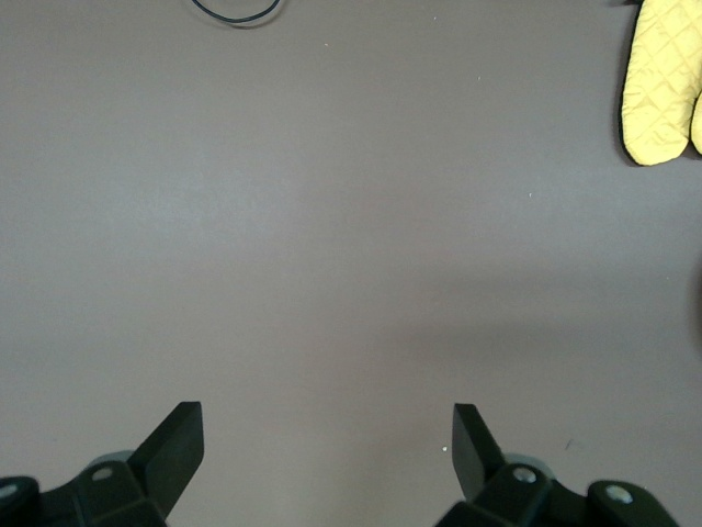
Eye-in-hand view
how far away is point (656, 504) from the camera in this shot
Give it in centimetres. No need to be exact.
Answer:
9 centimetres, roughly.
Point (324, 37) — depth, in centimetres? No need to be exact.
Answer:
It's about 58 centimetres away.
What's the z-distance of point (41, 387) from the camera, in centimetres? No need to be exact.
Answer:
It's 61 centimetres away.
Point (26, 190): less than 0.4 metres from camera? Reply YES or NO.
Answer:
NO
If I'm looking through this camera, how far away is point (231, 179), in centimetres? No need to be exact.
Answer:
The camera is 59 centimetres from point (231, 179).
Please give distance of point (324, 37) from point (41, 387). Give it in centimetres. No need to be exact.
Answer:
Looks like 64 centimetres.
